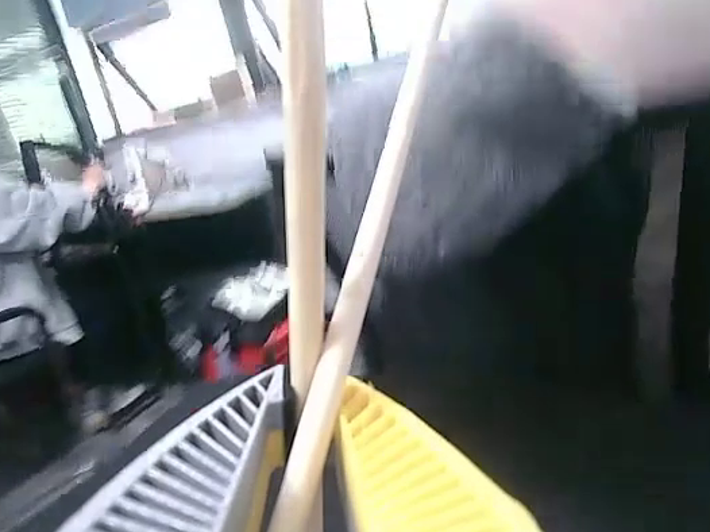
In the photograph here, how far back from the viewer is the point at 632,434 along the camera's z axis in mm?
491

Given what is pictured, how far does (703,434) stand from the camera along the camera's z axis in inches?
18.84

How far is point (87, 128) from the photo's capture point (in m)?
3.00

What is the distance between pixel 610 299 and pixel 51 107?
301.9cm

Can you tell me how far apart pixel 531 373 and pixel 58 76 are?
118.76 inches

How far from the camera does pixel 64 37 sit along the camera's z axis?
280.1 centimetres

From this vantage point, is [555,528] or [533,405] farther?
[533,405]

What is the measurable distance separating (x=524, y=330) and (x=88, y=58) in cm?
273.1

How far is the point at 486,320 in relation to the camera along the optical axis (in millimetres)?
608

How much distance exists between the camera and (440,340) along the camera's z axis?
2.047 feet

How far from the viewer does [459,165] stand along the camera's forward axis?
0.45 metres

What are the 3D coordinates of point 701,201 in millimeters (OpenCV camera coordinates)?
(289, -54, 530)

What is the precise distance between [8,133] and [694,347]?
122.59 inches

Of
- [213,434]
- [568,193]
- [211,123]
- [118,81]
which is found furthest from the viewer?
[118,81]

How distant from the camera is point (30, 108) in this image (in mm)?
2907

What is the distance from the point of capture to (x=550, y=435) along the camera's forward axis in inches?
19.86

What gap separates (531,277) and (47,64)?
3.01 m

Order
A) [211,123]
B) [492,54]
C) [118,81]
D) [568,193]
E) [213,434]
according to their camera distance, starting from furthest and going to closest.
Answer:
[118,81] > [211,123] > [568,193] > [492,54] > [213,434]

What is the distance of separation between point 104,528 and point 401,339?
0.56 metres

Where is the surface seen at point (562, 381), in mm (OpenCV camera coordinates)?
(193, 108, 584)

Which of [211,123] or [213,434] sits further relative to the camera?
[211,123]

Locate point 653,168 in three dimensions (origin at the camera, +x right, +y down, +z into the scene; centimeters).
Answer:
(24.8, -8.1, 52.5)

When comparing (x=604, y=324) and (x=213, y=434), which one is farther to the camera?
(x=604, y=324)
